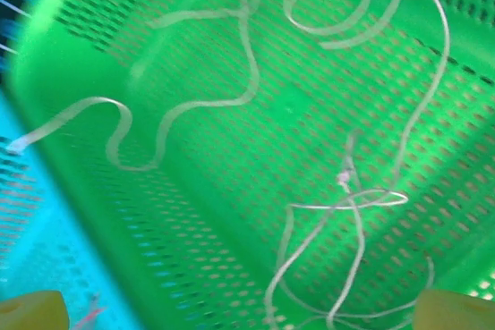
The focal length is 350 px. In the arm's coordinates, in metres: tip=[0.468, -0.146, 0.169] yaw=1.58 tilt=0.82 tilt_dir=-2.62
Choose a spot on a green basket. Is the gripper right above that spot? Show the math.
Green basket: pixel (185, 232)
Spot straight below the gripper: (348, 279)
Error right in the image ≈ -0.096 m
Error up in the image ≈ 0.031 m
Image right, in the arm's axes = (cos(yaw), sin(yaw)) = (cos(1.58), sin(1.58)) = (-0.009, 1.000)
Image up, in the arm's axes = (-sin(yaw), cos(yaw)) = (-1.000, -0.009)
Move = error right × image right + error up × image up = -0.096 × (-0.009, 1.000) + 0.031 × (-1.000, -0.009) = (-0.030, -0.096) m
Target = tip + move = (0.468, -0.146) + (-0.030, -0.096) = (0.438, -0.242) m
Distance to move = √((-0.030)² + (-0.096)²) = 0.101 m
Lined up (within 0.02 m)? 0.101 ≥ 0.02, so no
